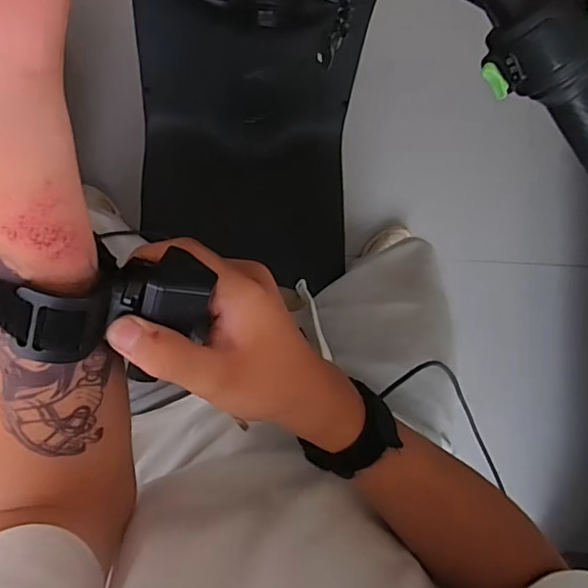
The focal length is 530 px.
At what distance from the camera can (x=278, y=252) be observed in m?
1.036

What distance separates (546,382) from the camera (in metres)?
1.481

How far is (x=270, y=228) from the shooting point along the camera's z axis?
1025 millimetres

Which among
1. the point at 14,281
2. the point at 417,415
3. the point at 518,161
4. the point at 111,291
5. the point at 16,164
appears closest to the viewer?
the point at 16,164

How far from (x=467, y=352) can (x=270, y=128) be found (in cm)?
107.3

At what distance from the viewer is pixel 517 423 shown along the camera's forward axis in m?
1.553

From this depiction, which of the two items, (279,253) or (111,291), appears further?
(279,253)

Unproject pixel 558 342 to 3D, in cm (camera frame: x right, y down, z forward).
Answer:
(72.5, 13.2, 145.5)

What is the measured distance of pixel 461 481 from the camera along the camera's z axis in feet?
1.166

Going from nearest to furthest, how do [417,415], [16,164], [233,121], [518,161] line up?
[16,164] → [417,415] → [233,121] → [518,161]

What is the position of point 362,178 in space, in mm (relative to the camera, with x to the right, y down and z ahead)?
(193, -327, 1482)

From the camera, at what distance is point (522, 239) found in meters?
1.534

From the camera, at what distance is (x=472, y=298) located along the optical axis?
1.691m

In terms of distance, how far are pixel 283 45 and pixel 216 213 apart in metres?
0.318

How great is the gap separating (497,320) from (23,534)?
1566 mm

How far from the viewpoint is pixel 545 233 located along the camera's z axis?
147.0 centimetres

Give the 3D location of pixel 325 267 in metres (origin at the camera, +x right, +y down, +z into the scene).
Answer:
(0.063, -0.052, 1.051)

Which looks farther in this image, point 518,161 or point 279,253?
point 518,161

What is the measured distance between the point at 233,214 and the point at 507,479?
1.150 m

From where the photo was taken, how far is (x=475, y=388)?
66.24 inches

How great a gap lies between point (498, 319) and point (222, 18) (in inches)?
47.16

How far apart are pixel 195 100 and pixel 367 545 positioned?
31.79 inches

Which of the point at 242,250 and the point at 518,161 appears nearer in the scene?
the point at 242,250
